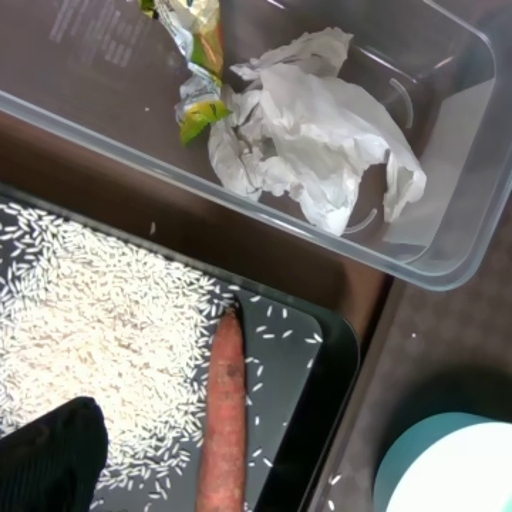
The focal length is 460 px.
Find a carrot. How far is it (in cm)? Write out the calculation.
Position in the image: (221, 478)
Edge pixels: (206, 410), (244, 414)
Apparent size = √((244 - 206)² + (414 - 410)²) = 38 px
Real size ≈ 2.1 cm
Depth = focal length · real size / apparent size = 460 · 2.1 / 38 = 25.4 cm
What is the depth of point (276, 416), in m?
0.27
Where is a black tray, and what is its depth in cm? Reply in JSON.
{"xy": [303, 396], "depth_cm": 27.6}
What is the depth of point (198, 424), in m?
0.26
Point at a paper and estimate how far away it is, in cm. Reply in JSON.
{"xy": [310, 130], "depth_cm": 21.4}
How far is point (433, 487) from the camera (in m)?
0.30
